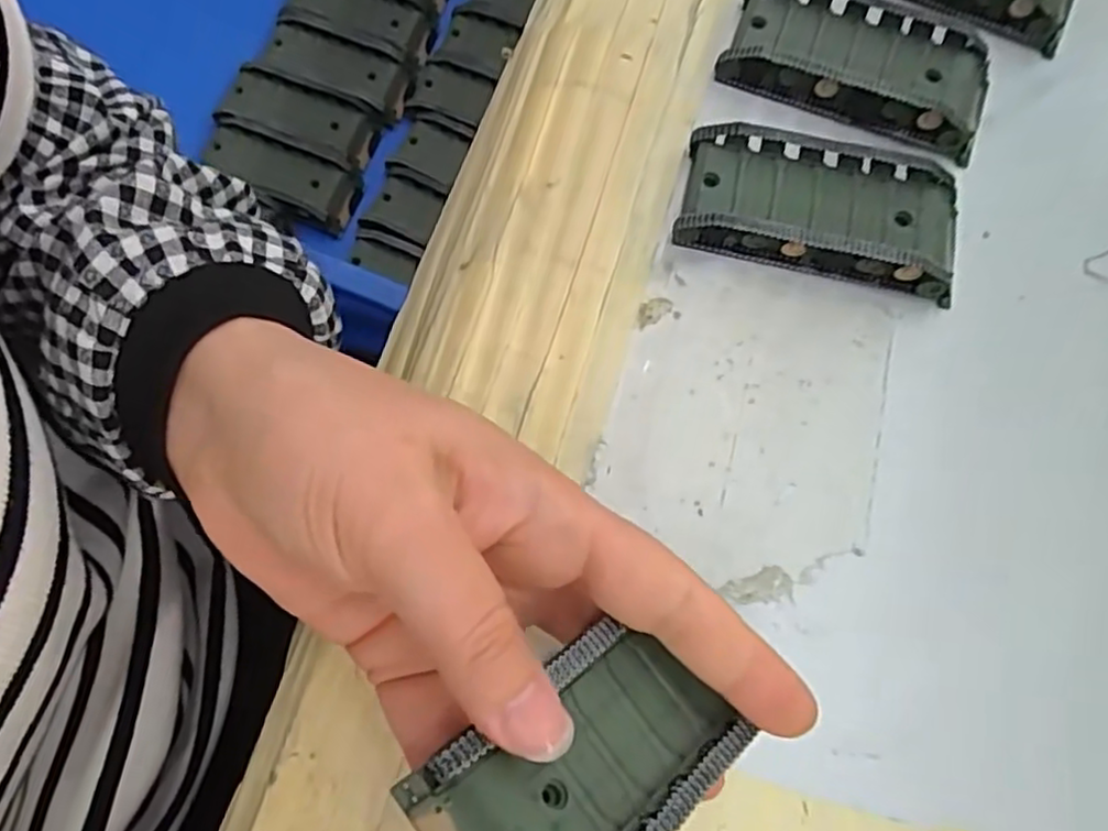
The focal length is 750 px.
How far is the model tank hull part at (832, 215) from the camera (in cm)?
26.2
